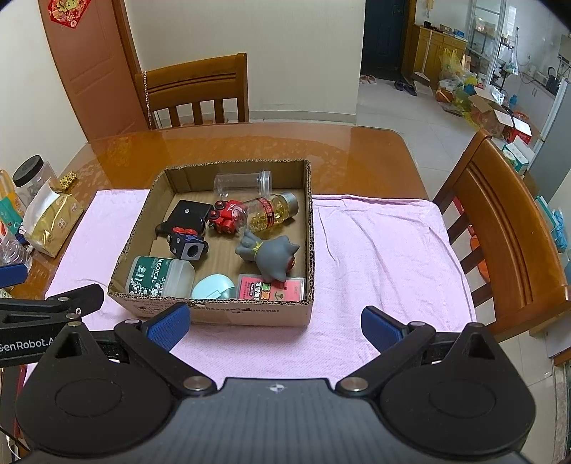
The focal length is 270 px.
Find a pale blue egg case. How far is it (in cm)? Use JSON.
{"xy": [213, 287], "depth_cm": 32.6}
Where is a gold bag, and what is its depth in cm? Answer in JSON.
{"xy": [54, 223], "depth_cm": 39.6}
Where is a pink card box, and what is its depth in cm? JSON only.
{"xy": [273, 289], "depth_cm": 33.4}
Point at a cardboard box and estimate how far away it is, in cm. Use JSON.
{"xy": [311, 228], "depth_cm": 32.4}
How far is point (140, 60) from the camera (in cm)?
159.5
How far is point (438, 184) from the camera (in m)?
1.58
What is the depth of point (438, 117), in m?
2.18
